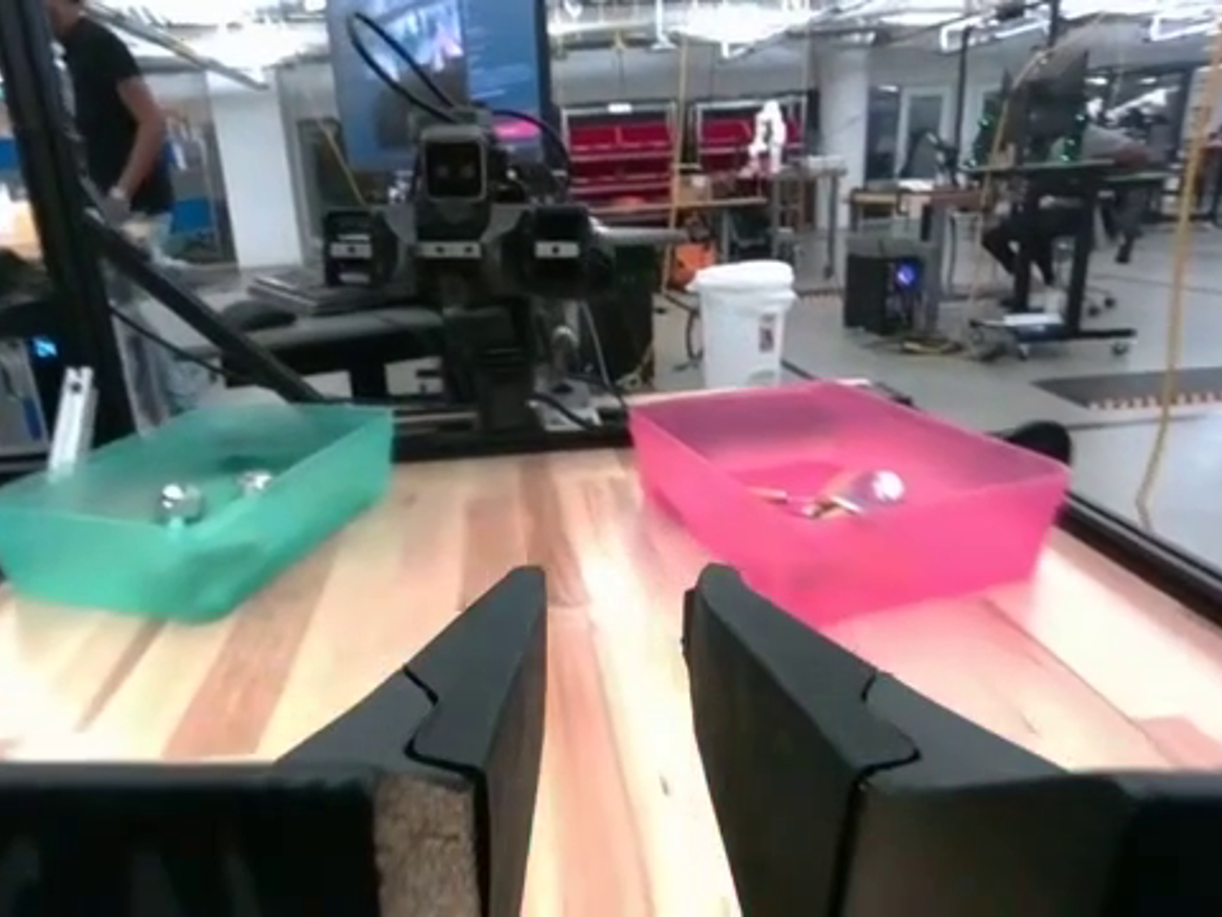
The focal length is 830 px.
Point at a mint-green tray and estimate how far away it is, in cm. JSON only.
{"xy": [82, 543], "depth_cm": 50.2}
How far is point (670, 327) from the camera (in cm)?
451.4
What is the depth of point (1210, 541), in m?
2.126
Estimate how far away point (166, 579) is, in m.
0.489
